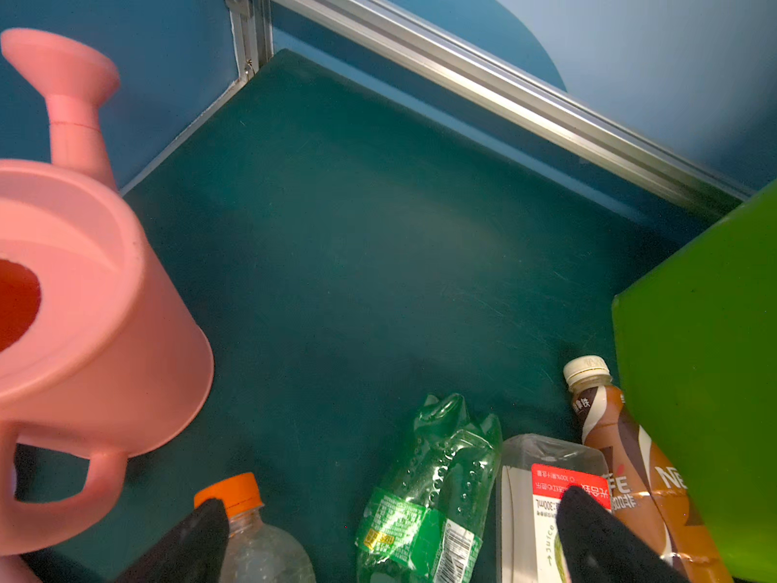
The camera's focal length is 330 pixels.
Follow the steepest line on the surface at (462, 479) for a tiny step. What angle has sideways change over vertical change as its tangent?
71°
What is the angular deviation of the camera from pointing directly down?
34°
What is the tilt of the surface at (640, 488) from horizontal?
40°
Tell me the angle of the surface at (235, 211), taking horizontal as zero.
0°
